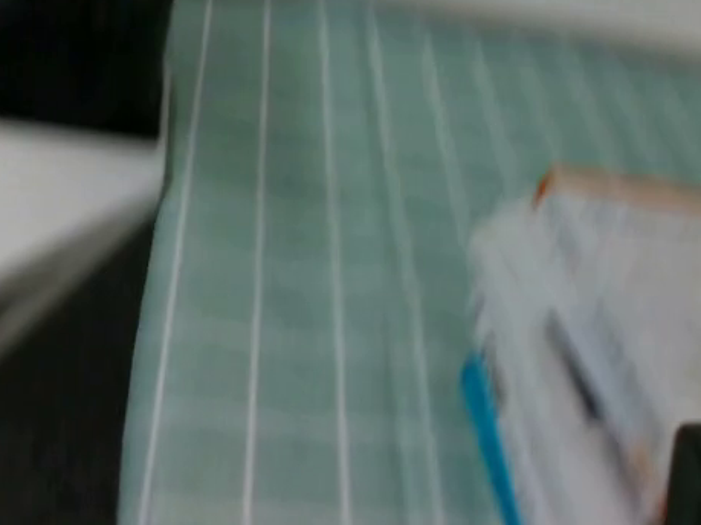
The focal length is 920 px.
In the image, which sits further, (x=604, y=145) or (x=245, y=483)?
(x=604, y=145)

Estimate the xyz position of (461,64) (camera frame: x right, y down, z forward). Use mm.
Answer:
(76, -136, 627)

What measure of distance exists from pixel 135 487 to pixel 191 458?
2.5 centimetres

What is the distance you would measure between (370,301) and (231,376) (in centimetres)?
8.7

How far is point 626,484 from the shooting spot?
0.977ft

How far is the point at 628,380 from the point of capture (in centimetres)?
31.9

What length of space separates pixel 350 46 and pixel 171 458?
12.90 inches

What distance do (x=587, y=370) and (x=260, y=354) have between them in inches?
6.23

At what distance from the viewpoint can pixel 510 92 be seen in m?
0.620

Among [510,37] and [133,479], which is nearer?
[133,479]

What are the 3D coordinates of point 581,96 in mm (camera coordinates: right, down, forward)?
(160, -116, 638)

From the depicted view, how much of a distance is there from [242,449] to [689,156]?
15.32 inches

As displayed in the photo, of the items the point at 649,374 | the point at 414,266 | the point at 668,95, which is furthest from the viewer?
the point at 668,95

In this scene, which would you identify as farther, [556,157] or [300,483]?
[556,157]

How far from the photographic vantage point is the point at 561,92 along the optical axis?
25.05 inches

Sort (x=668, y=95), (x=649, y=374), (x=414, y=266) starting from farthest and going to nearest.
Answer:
1. (x=668, y=95)
2. (x=414, y=266)
3. (x=649, y=374)

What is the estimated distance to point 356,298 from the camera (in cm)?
46.2

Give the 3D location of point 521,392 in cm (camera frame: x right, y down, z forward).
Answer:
(6.3, 4.8, 33.9)

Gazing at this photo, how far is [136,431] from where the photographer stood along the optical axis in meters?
0.384

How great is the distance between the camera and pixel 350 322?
17.77 inches

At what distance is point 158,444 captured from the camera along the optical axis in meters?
0.382

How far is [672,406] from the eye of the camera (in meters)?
0.314

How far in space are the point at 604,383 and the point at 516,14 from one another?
432 mm
